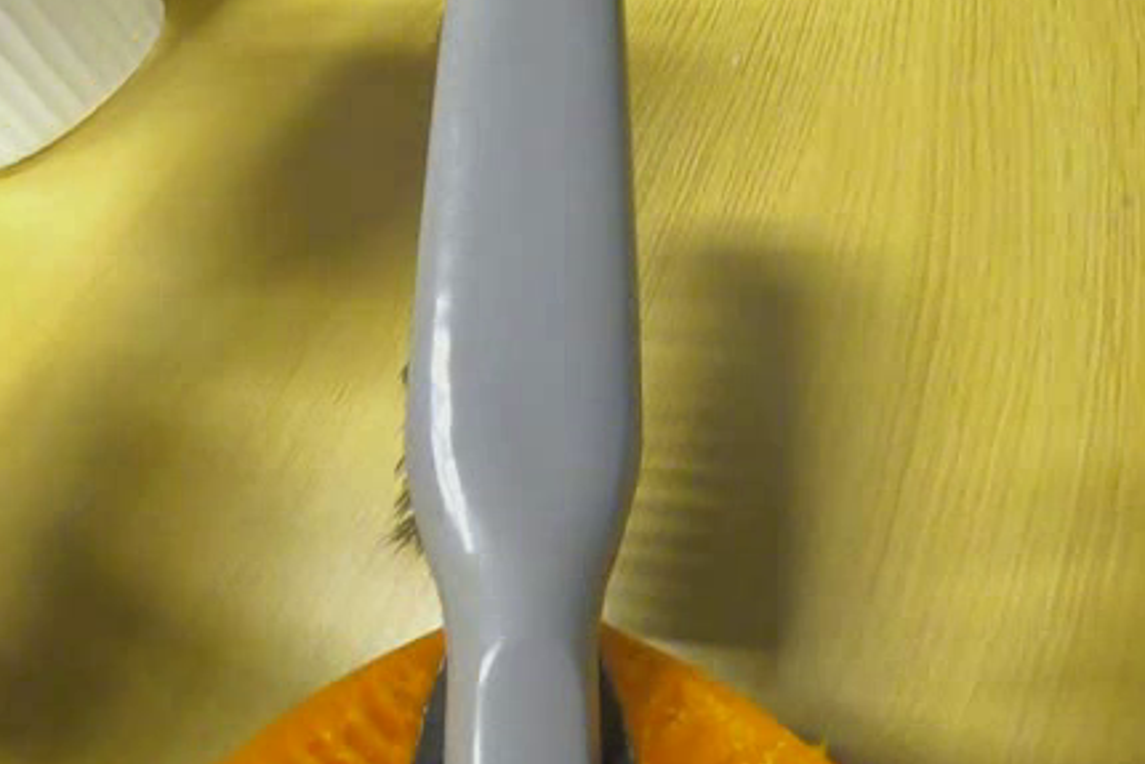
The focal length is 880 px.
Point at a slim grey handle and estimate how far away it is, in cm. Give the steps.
Position in the image: (528, 246)
Opposite edges: (416, 505), (627, 505)
Size in the image = 627 - 416 = 211 px
Physical size: about 2.5 cm
Depth = focal length * physical size / size in the image = 880 * 2.5 / 211 = 10.4 cm
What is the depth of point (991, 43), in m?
0.211
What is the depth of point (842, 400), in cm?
17.6
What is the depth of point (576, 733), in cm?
9.3
